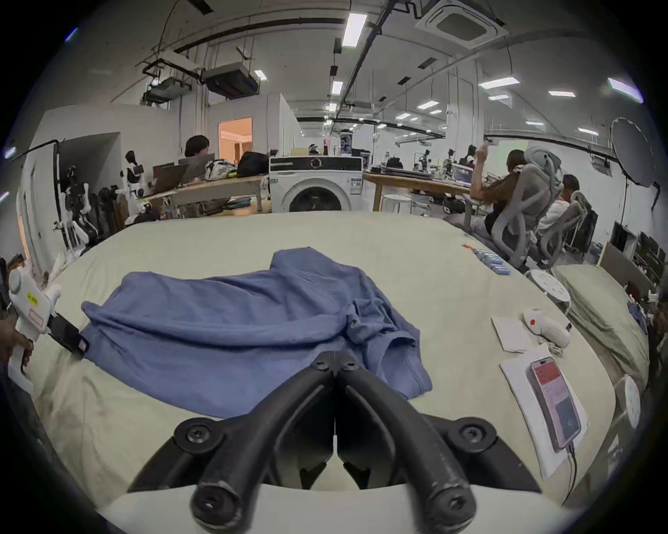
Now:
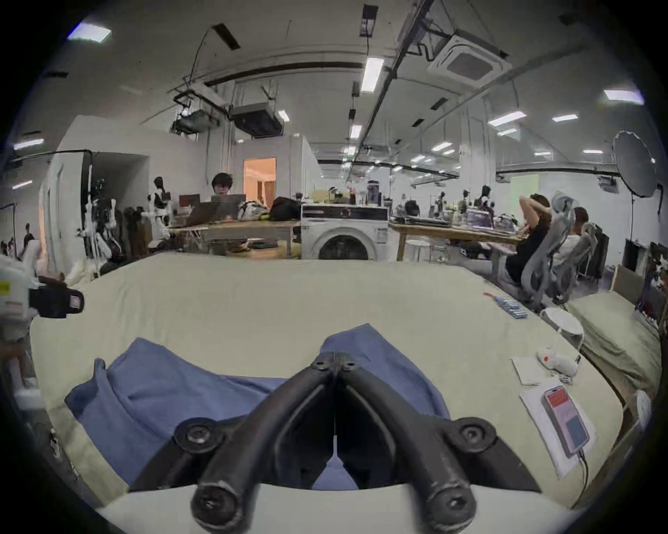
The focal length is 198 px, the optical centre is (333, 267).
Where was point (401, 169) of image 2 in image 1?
[385, 127]
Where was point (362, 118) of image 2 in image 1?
[343, 74]
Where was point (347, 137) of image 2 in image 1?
[328, 93]
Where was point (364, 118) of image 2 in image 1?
[345, 74]
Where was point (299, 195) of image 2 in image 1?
[273, 152]
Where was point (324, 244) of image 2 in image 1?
[294, 197]
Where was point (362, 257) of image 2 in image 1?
[334, 209]
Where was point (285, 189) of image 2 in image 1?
[262, 149]
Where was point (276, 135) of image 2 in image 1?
[252, 95]
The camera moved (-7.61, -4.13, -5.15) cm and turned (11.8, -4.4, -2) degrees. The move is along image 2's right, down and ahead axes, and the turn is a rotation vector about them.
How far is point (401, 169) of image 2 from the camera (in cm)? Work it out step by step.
Same point in image 1: (385, 127)
Lens distortion: too large to triangulate
Estimated depth ≈ 719.1 cm
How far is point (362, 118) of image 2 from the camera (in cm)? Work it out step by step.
Same point in image 1: (343, 74)
Lens distortion: too large to triangulate
Estimated depth ≈ 659.6 cm
